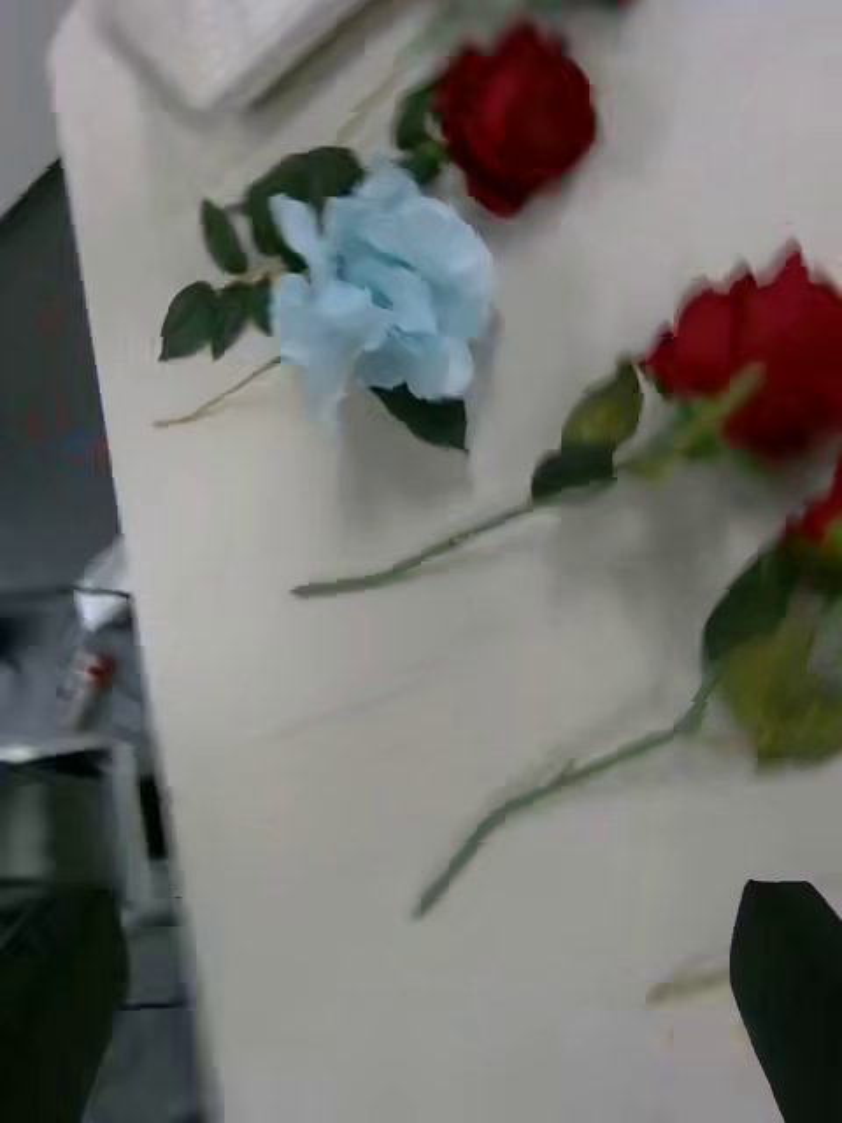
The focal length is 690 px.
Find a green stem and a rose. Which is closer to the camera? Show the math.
Green stem: at (570, 774), depth ~ 30.4 cm
Rose: at (513, 123), depth ~ 35.1 cm
Comparison: 30.4 < 35.1
Closer to the camera: green stem
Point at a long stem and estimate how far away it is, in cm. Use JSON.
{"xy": [218, 399], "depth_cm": 49.7}
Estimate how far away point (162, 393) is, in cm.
53.3
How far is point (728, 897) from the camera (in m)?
0.27
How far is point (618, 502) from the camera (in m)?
0.33
